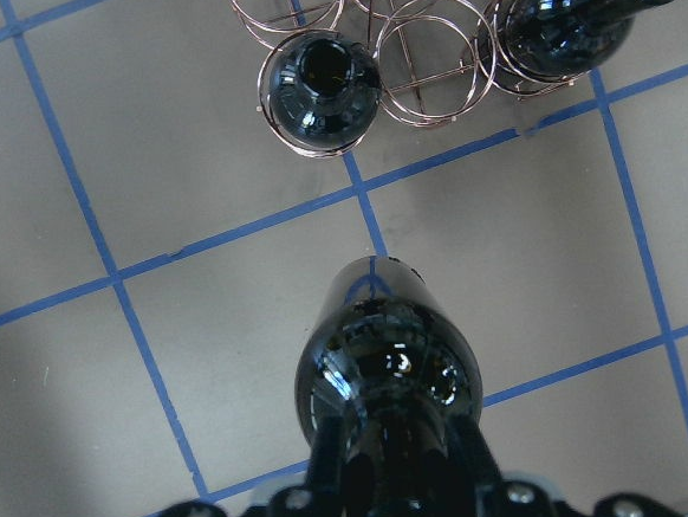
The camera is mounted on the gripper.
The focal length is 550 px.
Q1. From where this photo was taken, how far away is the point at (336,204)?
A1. The camera is 51.2 cm from the point at (336,204).

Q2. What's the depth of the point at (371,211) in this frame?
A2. It's about 51.3 cm away.

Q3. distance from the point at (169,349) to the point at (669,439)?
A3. 50.8 cm

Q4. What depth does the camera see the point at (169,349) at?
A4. I'd say 53.3 cm.

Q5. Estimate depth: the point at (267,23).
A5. Approximately 48.6 cm.

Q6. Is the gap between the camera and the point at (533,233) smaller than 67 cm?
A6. Yes

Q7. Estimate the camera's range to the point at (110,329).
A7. Approximately 53.0 cm.

